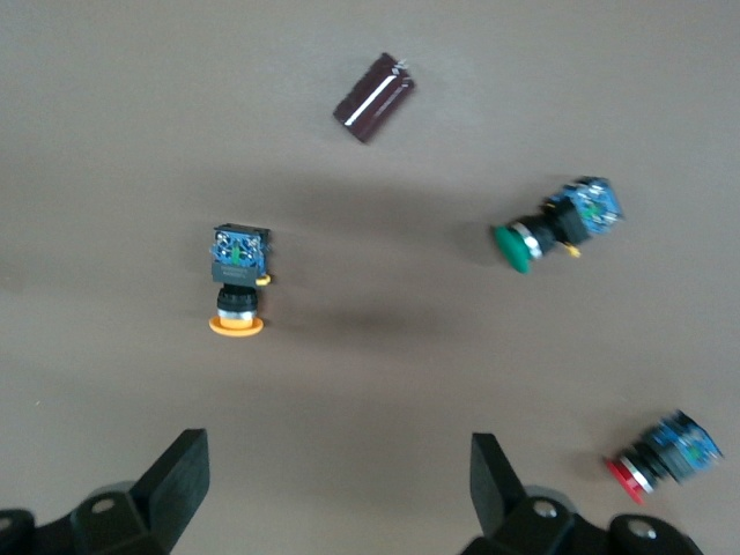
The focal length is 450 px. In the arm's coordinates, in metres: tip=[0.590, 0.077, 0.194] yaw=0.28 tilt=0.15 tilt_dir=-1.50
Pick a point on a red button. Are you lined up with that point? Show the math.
Red button: pixel (652, 458)
Spot straight below the gripper: (364, 291)
Gap right in the picture ≈ 0.233 m
Gap up in the picture ≈ -0.140 m
Picture right, in the arm's axes = (cos(yaw), sin(yaw)) = (cos(0.28), sin(0.28)) = (0.961, 0.276)
Picture up, in the arm's axes = (-sin(yaw), cos(yaw)) = (-0.276, 0.961)
Move = gap right * picture right + gap up * picture up = 0.233 * (0.961, 0.276) + (-0.140) * (-0.276, 0.961) = (0.263, -0.070) m
Goal = tip + move = (0.590, 0.077) + (0.263, -0.070) = (0.853, 0.007) m
Length of the move = sqrt(0.263^2 + (-0.070)^2) = 0.272 m
Lined up (within 0.02 m)? 0.272 >= 0.02, so no
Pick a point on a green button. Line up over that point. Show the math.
Green button: pixel (553, 226)
Spot straight below the gripper: (364, 291)
Gap right in the picture ≈ 0.131 m
Gap up in the picture ≈ 0.053 m
Picture right, in the arm's axes = (cos(yaw), sin(yaw)) = (cos(0.28), sin(0.28)) = (0.961, 0.276)
Picture up, in the arm's axes = (-sin(yaw), cos(yaw)) = (-0.276, 0.961)
Move = gap right * picture right + gap up * picture up = 0.131 * (0.961, 0.276) + 0.053 * (-0.276, 0.961) = (0.111, 0.087) m
Goal = tip + move = (0.590, 0.077) + (0.111, 0.087) = (0.701, 0.164) m
Length of the move = sqrt(0.111^2 + 0.087^2) = 0.141 m
Already lined up (within 0.02 m)? 0.141 >= 0.02, so no
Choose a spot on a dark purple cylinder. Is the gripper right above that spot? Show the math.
Dark purple cylinder: pixel (375, 97)
Spot straight below the gripper: (364, 291)
Gap right in the picture ≈ 0.010 m
Gap up in the picture ≈ 0.137 m
Picture right, in the arm's axes = (cos(yaw), sin(yaw)) = (cos(0.28), sin(0.28)) = (0.961, 0.276)
Picture up, in the arm's axes = (-sin(yaw), cos(yaw)) = (-0.276, 0.961)
Move = gap right * picture right + gap up * picture up = 0.010 * (0.961, 0.276) + 0.137 * (-0.276, 0.961) = (-0.028, 0.134) m
Goal = tip + move = (0.590, 0.077) + (-0.028, 0.134) = (0.562, 0.211) m
Length of the move = sqrt((-0.028)^2 + 0.134^2) = 0.137 m
Lined up (within 0.02 m)? 0.137 >= 0.02, so no
